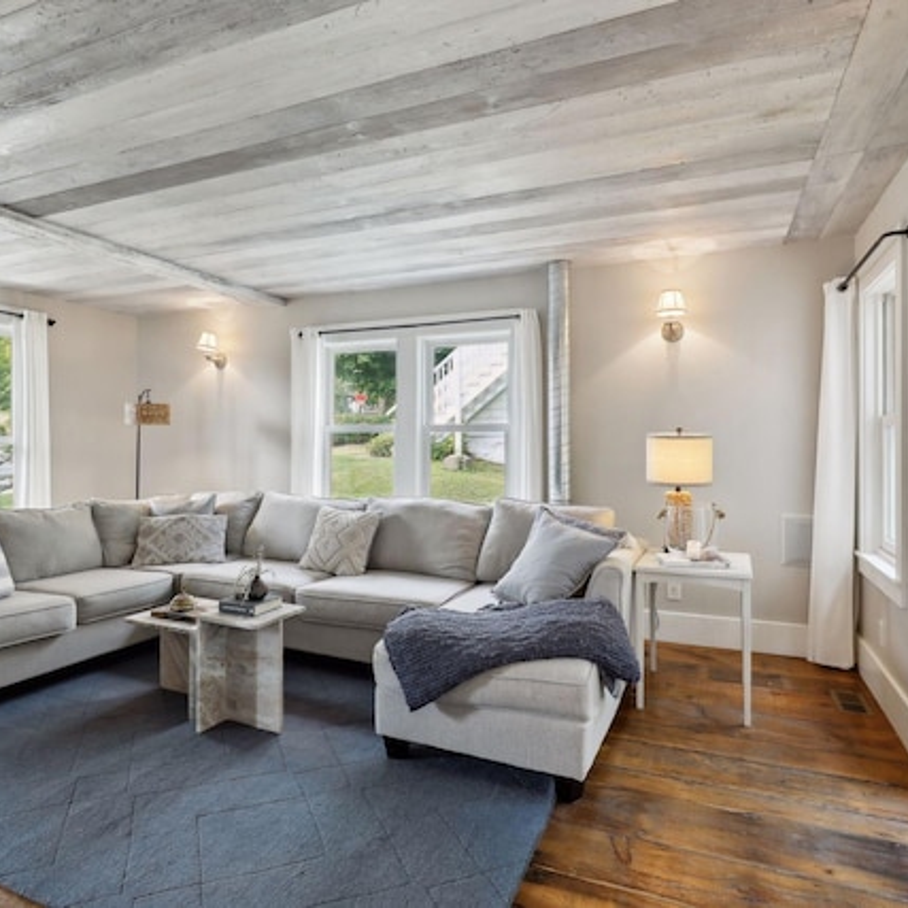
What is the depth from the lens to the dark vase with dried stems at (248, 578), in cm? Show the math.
Edge pixels: (261, 546), (240, 602)
Real size across the view ~ 26.5 cm
Size in pixels = sqrt((261 - 240)**2 + (602 - 546)**2) = 60 px
Focal length ~ 640 px
Distance = focal length * real size / size in pixels = 640 * 26.5 / 60 = 282.7 cm
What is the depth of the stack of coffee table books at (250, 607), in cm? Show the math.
Edge pixels: (218, 609), (283, 603)
Real size across the view ~ 28.1 cm
Size in pixels = sqrt((283 - 218)**2 + (609 - 603)**2) = 65 px
Distance = focal length * real size / size in pixels = 640 * 28.1 / 65 = 276.7 cm
